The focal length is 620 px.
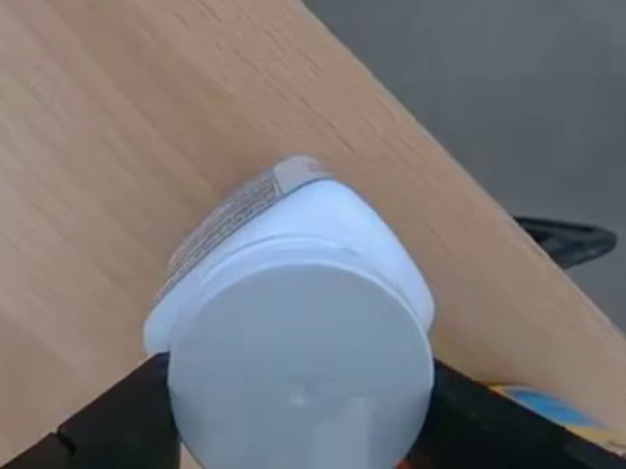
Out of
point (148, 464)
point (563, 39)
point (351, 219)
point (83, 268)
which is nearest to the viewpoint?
point (148, 464)

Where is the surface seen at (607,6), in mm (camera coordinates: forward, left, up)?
(1188, -514, 400)

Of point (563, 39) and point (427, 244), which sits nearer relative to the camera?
point (427, 244)

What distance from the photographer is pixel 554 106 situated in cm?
118.6

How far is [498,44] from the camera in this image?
115.6 centimetres

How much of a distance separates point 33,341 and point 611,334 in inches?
6.89

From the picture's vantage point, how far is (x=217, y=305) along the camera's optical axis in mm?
87

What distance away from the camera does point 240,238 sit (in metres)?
0.105

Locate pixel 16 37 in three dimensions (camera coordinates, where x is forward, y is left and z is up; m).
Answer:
(0.159, 0.078, 0.052)

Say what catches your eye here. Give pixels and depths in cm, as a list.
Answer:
- white bottle [297, 358]: 8.9 cm

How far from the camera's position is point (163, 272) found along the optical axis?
0.170 m

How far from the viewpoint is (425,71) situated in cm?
112.5

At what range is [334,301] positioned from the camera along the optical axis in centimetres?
8.9

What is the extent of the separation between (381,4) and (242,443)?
43.42 inches

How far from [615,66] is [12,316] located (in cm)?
125.3

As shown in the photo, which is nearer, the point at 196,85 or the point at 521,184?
the point at 196,85

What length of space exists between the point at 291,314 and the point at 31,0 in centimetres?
12.4

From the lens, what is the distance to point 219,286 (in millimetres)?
88
